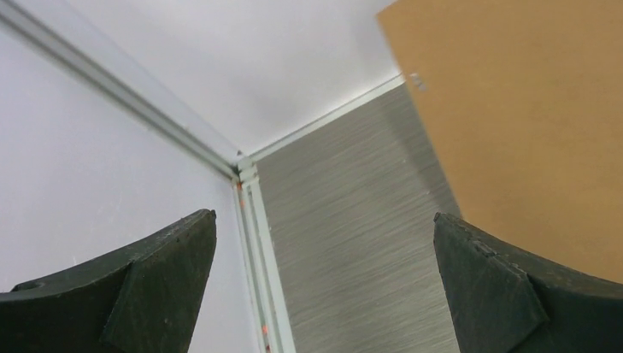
pixel x=190, y=86 observed depth (millimeters) = 641
pixel x=38, y=226 / pixel x=115, y=75 distance (millimeters) = 268
line length pixel x=128, y=283 to pixel x=190, y=86 (millimeters) = 605
pixel x=115, y=75 distance from viewpoint (millimeters) = 558
estimated depth of pixel x=128, y=283 (millimeters) = 87
closer: pixel x=38, y=226 or pixel x=243, y=126 = pixel x=38, y=226
